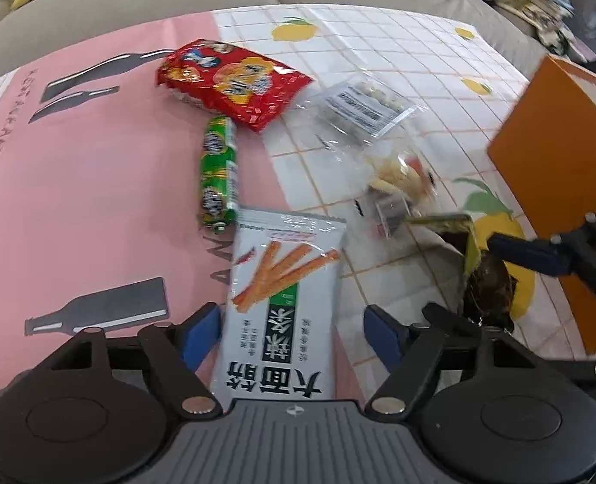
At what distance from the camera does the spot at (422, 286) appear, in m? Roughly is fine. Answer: 0.18 m.
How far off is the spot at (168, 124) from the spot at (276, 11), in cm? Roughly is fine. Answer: 26 cm.
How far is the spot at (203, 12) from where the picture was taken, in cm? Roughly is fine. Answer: 33 cm.
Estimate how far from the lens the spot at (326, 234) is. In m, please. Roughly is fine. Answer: 0.18 m.
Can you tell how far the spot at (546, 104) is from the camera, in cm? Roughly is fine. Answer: 17 cm.
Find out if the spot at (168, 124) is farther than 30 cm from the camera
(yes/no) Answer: No.
